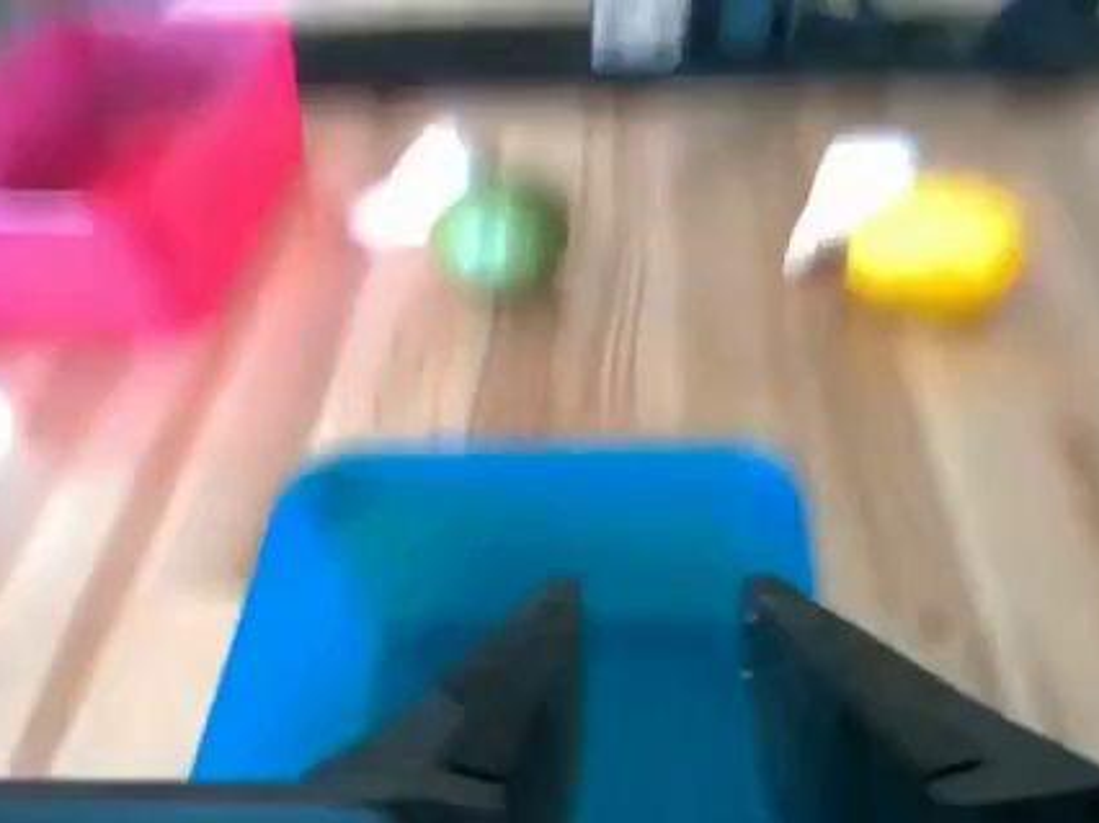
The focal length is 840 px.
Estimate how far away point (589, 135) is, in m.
0.447
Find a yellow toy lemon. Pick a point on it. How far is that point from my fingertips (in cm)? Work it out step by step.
Where the fingertips would meet: at (671, 617), depth ≈ 11.0 cm
Yellow toy lemon: at (935, 254), depth ≈ 31.3 cm
Ahead = object depth − fingertip depth = 31.3 − 11.0 = 20.3 cm
Right of the fingertips ≈ 11.8 cm
Down from the fingertips ≈ -10.1 cm
Straight-line distance = √(ahead² + right² + down²) = √(20.3² + 11.8² + (-10.1)²) = 25.6 cm
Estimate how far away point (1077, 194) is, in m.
0.394
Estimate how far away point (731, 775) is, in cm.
21.9
